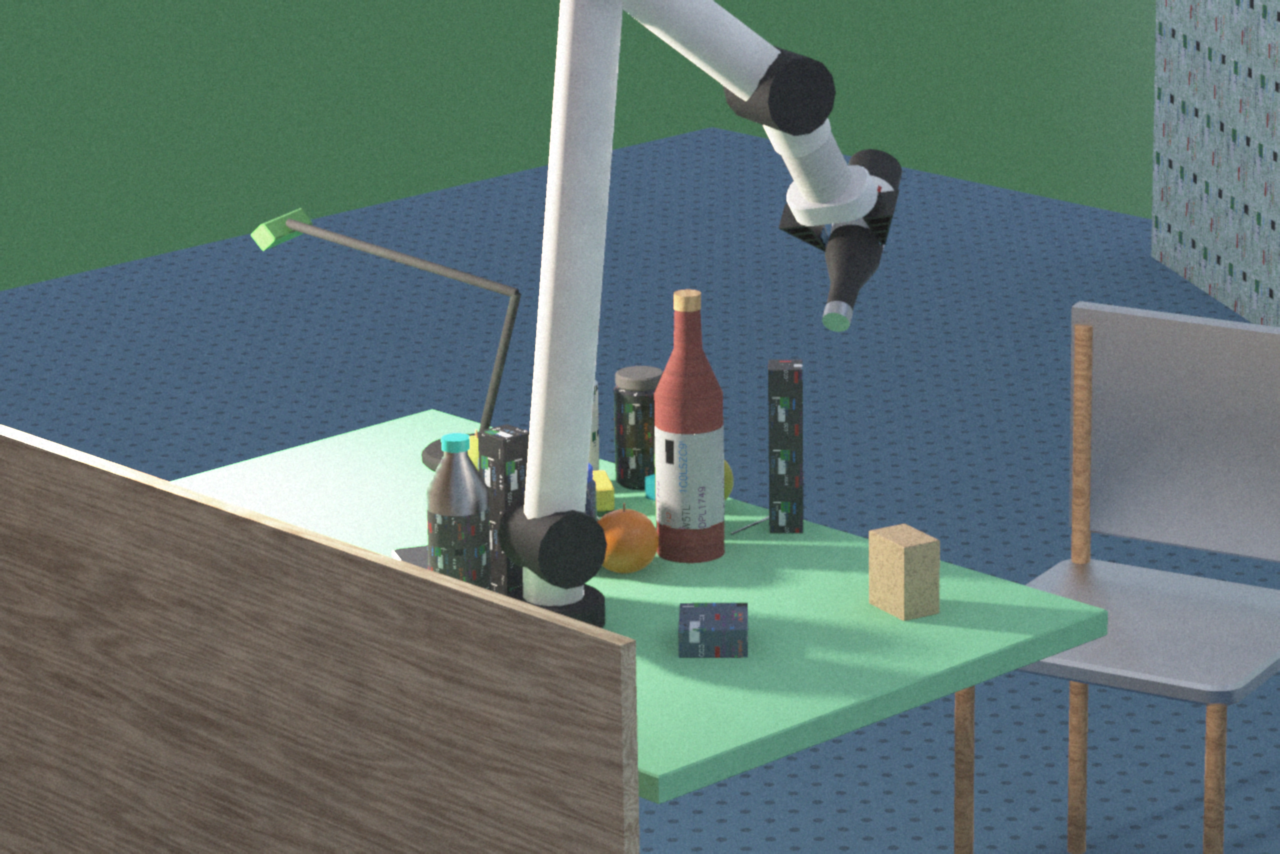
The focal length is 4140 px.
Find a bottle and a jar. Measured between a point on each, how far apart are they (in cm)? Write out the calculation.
Bottle: pixel (689, 445), depth ≈ 456.7 cm
Jar: pixel (635, 425), depth ≈ 483.7 cm
Gap across the image ≈ 6.4 cm
Depth gap = 483.7 − 456.7 = 27.0 cm
Straight-line distance = √(gap across the image² + depth gap²) = √(6.4² + 27.0²) = 27.7 cm
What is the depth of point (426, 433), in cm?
510.1
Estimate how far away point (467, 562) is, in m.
4.428
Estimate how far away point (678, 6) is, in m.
4.242
